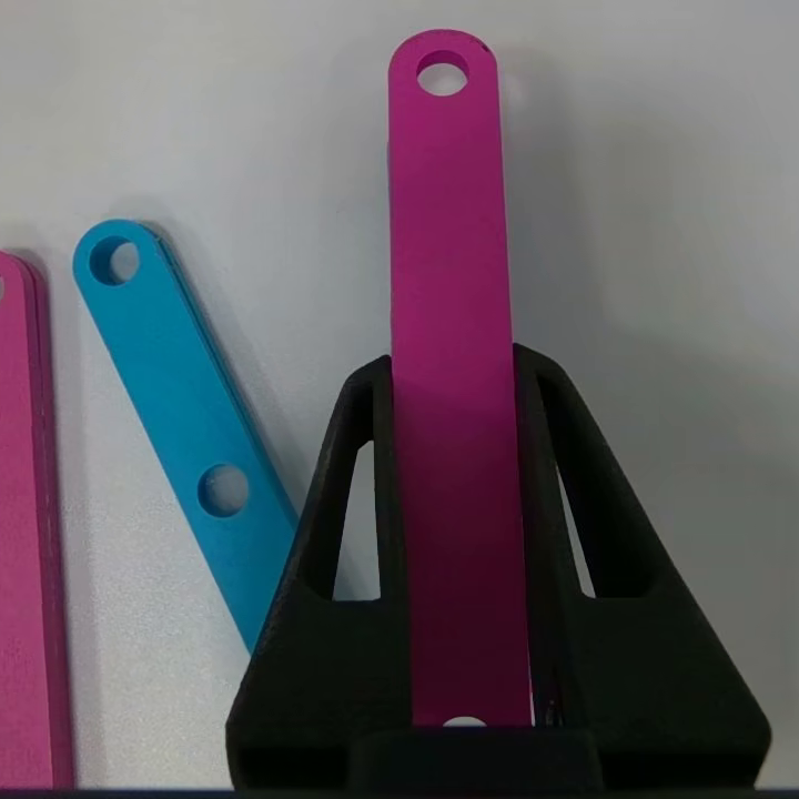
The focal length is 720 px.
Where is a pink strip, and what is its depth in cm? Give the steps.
Pixel: (456, 365)
Endpoints: (392, 382), (515, 375)
Size in the image = sqrt((515 - 392)^2 + (382 - 375)^2) = 123 px
Real size ≈ 2.0 cm
Depth = focal length * real size / size in the image = 720 * 2.0 / 123 = 11.7 cm
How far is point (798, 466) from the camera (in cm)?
13.6
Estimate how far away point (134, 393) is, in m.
0.142
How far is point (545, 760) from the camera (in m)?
0.063
